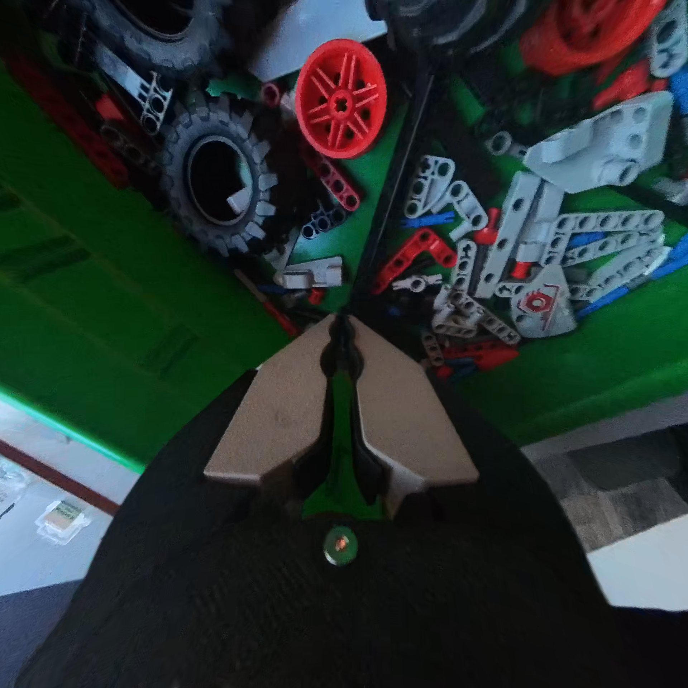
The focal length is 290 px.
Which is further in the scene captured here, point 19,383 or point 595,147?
point 595,147

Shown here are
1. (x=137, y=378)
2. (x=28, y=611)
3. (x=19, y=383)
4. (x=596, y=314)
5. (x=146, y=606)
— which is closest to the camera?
(x=146, y=606)

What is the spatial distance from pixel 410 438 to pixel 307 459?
0.086ft

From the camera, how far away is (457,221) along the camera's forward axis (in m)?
0.131

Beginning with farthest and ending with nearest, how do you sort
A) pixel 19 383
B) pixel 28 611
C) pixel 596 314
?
pixel 28 611 > pixel 596 314 > pixel 19 383

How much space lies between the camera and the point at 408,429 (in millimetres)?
76

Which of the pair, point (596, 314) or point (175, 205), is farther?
point (596, 314)

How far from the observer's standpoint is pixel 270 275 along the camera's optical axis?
0.157 meters

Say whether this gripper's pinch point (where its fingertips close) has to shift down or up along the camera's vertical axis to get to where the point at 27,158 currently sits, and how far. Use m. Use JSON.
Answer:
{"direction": "up", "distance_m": 0.053}

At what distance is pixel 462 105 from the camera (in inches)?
4.25

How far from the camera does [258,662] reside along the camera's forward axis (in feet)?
0.126

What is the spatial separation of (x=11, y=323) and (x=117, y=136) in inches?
3.40

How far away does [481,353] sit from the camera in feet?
0.541

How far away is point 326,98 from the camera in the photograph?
0.330 ft

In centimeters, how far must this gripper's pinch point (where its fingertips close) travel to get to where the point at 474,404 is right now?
9.0

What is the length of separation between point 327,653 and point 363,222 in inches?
5.43

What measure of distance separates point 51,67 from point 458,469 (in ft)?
0.667

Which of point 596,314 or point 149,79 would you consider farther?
point 596,314

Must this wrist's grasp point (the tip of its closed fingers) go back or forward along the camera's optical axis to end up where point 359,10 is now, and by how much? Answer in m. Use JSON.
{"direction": "back", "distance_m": 0.063}

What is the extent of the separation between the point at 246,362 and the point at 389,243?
8.8 centimetres

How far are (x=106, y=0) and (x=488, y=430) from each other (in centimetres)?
16.1

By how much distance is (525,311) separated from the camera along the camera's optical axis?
0.142 m

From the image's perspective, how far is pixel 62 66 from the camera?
0.372 feet

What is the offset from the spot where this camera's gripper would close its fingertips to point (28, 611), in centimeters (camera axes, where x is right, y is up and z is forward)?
(-74.0, -64.3, 52.6)

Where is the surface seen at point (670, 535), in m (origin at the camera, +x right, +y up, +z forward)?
(1.664, -0.974, 1.470)

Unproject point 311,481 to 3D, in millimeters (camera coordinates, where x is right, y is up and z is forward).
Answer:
(-8, -36, 76)

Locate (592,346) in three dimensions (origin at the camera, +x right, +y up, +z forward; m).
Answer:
(0.117, -0.001, 0.136)
